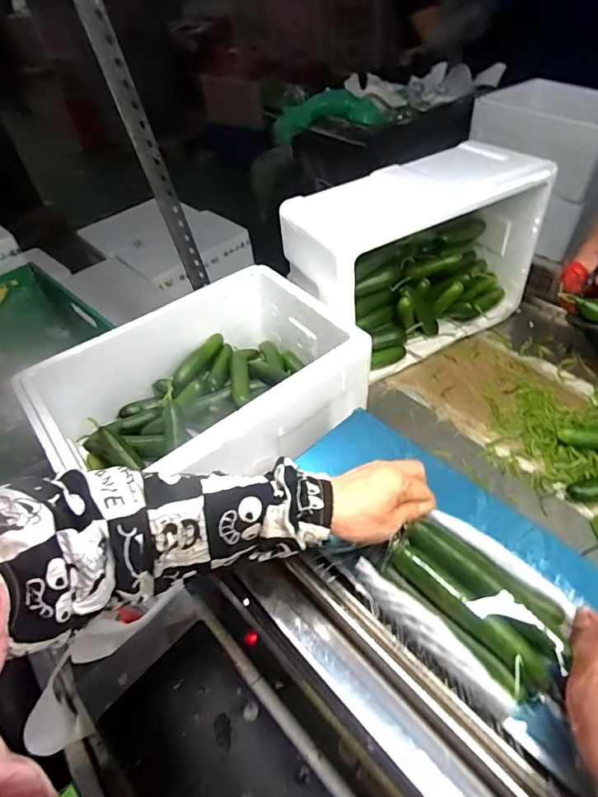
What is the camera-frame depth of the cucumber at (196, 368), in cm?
78.2
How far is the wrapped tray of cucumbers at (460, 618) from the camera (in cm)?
39.7
